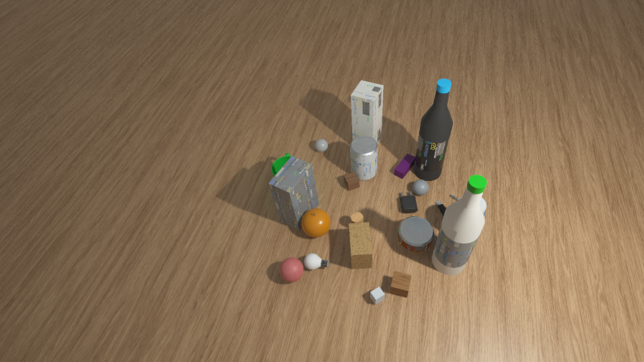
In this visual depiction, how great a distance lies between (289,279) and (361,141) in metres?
0.406

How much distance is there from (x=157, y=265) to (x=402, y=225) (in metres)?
0.626

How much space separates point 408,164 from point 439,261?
0.306m

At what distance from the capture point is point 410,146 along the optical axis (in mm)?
1117

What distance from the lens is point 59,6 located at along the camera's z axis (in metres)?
1.987

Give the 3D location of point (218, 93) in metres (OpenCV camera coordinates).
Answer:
(-0.381, -0.325, 1.373)

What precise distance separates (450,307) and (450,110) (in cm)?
64.8

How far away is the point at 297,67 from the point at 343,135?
1.376ft

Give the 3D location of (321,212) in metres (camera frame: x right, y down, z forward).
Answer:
(-0.001, 0.079, 0.920)

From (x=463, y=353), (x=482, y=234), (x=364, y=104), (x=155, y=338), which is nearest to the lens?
(x=463, y=353)

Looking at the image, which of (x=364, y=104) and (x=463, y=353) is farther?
(x=364, y=104)

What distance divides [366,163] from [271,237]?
317 millimetres

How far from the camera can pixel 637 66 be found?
1242 millimetres

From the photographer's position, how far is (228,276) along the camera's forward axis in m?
0.907

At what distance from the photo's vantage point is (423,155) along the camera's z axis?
96.3cm

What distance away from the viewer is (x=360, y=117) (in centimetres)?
102.5

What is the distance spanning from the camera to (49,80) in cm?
153.6

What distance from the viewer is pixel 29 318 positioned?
88.9 centimetres

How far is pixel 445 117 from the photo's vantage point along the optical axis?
0.869 metres

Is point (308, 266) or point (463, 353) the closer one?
point (463, 353)

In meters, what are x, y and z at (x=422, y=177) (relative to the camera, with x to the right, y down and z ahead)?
(0.278, -0.011, 1.024)

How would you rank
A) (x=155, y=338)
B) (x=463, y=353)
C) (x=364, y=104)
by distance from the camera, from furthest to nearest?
(x=364, y=104), (x=155, y=338), (x=463, y=353)

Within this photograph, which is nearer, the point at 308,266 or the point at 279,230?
the point at 308,266
